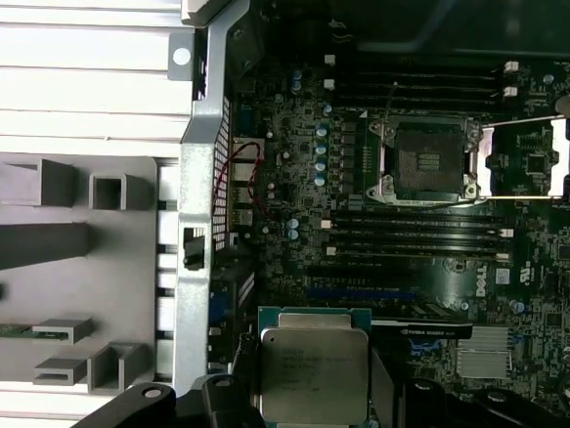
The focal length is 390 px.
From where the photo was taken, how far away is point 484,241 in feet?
1.049

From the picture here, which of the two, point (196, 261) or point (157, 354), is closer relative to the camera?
point (196, 261)

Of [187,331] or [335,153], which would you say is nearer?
[187,331]

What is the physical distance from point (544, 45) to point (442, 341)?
0.254m

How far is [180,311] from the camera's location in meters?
0.182

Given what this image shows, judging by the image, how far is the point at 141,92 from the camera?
0.356 metres

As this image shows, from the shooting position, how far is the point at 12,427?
360mm

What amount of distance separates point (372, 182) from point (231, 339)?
0.179 meters

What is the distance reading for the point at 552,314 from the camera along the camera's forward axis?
32.1cm

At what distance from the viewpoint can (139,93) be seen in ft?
1.168

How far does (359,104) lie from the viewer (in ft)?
1.077

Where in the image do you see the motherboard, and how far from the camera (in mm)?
[443,274], 326 mm

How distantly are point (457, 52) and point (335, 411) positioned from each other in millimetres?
300

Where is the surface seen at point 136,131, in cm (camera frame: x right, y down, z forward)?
(-13.5, -7.5, 35.6)

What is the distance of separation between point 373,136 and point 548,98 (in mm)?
152

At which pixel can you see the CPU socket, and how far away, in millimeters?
(420, 159), 325 millimeters

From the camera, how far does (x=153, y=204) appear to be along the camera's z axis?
35.2cm

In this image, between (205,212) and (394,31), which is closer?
(205,212)

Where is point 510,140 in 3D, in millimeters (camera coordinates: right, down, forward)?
(193, -63, 325)
